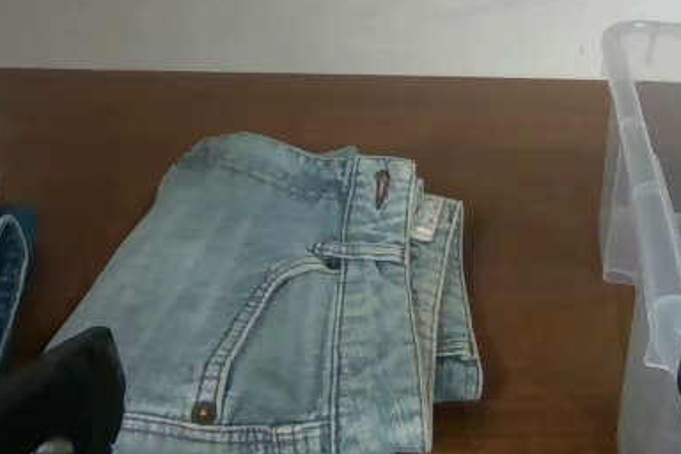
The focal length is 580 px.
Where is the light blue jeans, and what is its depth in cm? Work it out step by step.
Location: (284, 313)
Endpoints: (86, 298), (465, 302)
Size in pixels = √((465 − 86)² + (302 − 298)²) = 379 px
Physical size ≈ 19.5 cm
Depth = focal length × physical size / size in pixels = 580 × 19.5 / 379 = 29.8 cm
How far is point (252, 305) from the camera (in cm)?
29.2
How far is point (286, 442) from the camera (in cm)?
22.6
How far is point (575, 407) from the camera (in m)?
0.279
